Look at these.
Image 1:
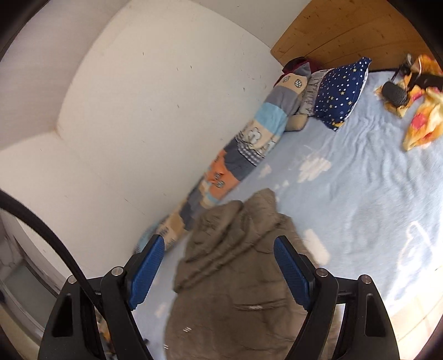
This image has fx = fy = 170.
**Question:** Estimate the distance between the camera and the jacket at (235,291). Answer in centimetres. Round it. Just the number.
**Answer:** 34

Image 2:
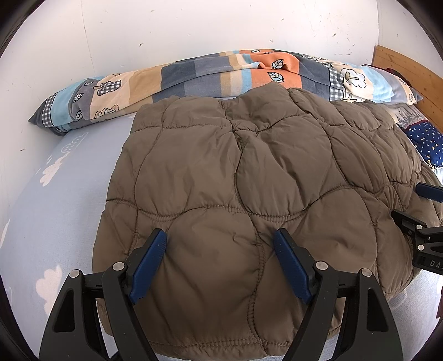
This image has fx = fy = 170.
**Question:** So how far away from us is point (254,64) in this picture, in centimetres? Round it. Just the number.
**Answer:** 44

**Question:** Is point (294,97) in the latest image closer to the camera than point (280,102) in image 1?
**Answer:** Yes

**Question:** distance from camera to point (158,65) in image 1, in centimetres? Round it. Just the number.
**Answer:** 105

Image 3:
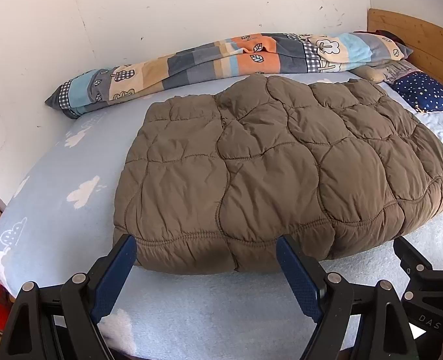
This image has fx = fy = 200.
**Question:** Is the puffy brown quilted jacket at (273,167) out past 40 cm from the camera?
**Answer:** No

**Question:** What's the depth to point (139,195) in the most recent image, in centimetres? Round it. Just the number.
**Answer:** 20

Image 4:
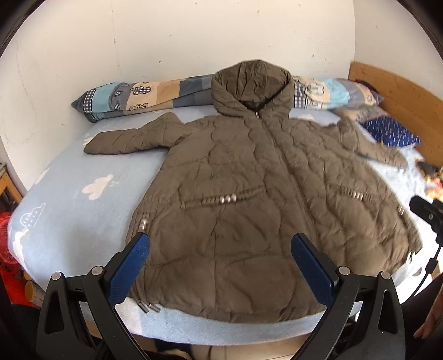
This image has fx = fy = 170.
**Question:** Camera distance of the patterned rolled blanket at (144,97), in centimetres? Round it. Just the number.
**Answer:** 72

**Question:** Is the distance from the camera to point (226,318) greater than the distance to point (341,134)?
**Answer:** No

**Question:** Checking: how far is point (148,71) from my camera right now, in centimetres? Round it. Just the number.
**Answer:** 106

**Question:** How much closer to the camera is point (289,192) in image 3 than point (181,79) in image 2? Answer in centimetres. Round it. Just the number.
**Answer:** 26

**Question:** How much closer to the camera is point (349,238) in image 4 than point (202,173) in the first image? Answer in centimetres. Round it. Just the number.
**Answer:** 123

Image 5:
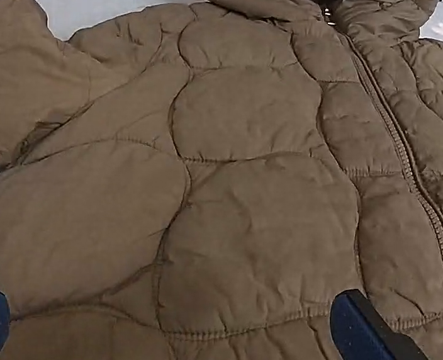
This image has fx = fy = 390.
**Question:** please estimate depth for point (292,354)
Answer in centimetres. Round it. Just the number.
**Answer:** 15

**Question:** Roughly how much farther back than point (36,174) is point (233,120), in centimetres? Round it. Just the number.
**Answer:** 5

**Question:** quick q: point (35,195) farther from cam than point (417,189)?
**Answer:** No

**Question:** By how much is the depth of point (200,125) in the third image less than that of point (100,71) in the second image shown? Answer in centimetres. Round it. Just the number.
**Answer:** 41

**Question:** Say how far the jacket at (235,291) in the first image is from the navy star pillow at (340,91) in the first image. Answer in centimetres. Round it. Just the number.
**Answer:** 70

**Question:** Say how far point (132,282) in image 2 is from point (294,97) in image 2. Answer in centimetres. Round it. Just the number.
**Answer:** 23

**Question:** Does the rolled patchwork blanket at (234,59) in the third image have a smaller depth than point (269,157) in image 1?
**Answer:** Yes

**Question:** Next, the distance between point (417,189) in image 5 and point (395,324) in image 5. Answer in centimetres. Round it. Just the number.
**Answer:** 10

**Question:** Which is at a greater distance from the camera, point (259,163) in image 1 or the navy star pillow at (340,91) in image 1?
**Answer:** point (259,163) in image 1

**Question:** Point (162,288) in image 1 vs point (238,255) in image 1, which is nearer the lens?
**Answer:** point (238,255) in image 1

